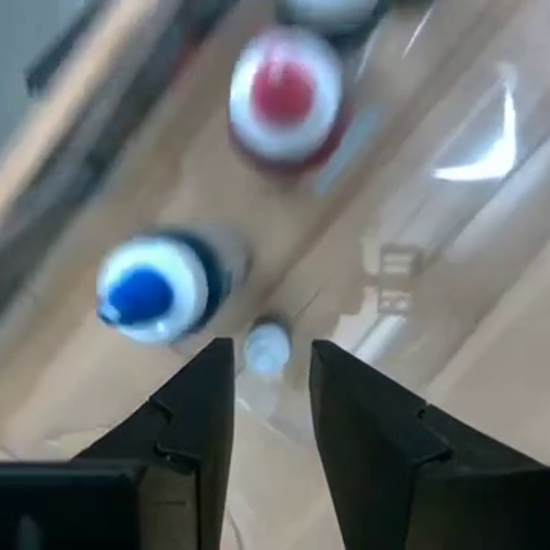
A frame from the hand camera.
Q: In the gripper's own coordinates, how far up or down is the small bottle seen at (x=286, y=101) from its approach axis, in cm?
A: 5.5 centimetres up.
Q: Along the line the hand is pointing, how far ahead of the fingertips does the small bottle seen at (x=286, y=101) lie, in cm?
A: 2.4 centimetres forward.
